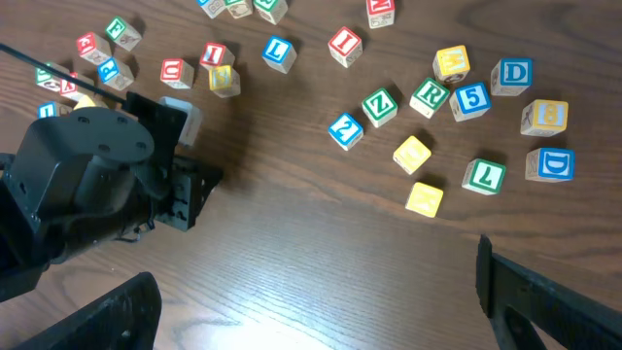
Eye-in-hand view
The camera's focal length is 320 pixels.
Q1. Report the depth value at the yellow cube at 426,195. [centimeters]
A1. 33.7 cm

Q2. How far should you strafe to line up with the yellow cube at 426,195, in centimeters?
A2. right 12.5 cm

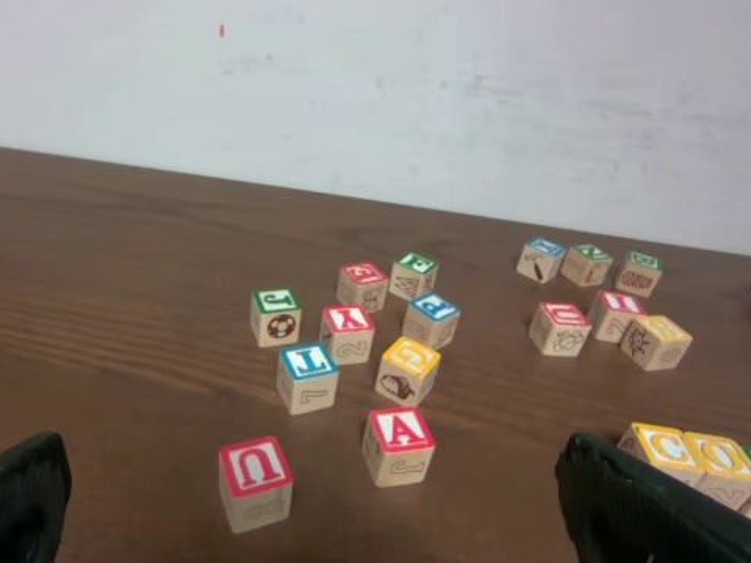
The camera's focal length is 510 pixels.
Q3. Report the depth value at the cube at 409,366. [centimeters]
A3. 32.2 cm

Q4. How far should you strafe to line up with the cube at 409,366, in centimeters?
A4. right 6.3 cm

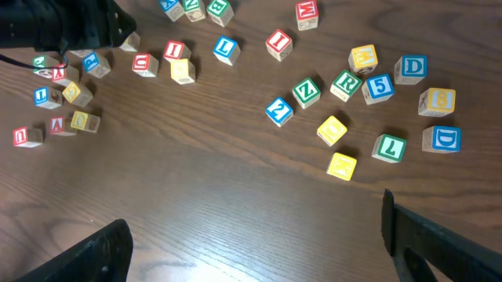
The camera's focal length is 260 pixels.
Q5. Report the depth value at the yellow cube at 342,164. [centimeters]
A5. 34.2 cm

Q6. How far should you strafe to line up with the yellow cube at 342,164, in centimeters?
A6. right 12.5 cm

